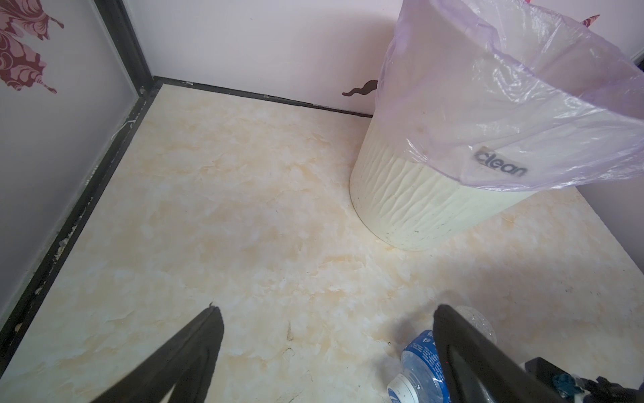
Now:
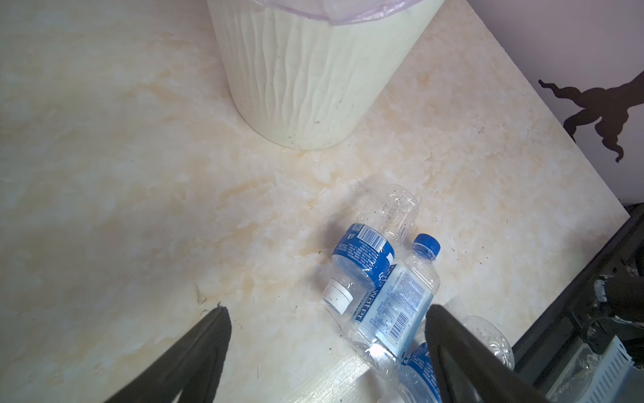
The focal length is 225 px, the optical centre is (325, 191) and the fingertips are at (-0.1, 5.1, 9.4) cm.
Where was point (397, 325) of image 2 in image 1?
out of view
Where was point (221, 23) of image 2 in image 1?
[377, 153]
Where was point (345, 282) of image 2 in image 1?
[414, 383]
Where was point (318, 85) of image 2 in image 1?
[432, 210]
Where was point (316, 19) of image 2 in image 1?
[451, 178]
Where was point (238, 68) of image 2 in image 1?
[373, 179]
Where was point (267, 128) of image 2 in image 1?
[372, 220]
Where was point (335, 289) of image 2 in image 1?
[404, 385]
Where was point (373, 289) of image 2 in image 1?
out of view
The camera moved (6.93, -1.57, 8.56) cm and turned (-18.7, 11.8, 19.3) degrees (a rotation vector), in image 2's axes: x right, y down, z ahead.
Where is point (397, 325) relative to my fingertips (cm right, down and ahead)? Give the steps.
Match in image 1: out of view, so can't triangulate
Estimated depth ≈ 23.4 cm
Right of the camera ≈ 7.5 cm
Down from the camera ≈ 13.0 cm
From the fingertips = (right, down, depth) − fingertips = (7.5, 13.0, 23.4) − (-0.1, 5.1, 9.4) = (7.6, 7.9, 14.0) cm
Between the fingers? no
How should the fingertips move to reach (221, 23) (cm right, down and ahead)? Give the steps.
Match in image 1: (377, 153)
Lens distortion: small
Corrected for the turn = (377, 153) rotated by (18.7, -11.8, -19.3) degrees = (303, 63)
Disparity in x = 303 − 221 = 82 px
Pixels from centre = 303 − 325 = -22 px
Depth = (focal length × move right − pixels from centre × move ahead) ÷ disparity = (225 × 6.93 − (-22) × 8.56) ÷ 82 = (1559.25 − (-188.32)) ÷ 82 = 1747.57 ÷ 82 = 21.3 cm
Right of the camera ≈ -9.9 cm
Down from the camera ≈ -14.9 cm
From the fingertips = (right, down, depth) − fingertips = (-9.9, -14.9, 21.3) − (-0.1, 5.1, 9.4) = (-9.8, -20.0, 11.9) cm
Between the fingers? no
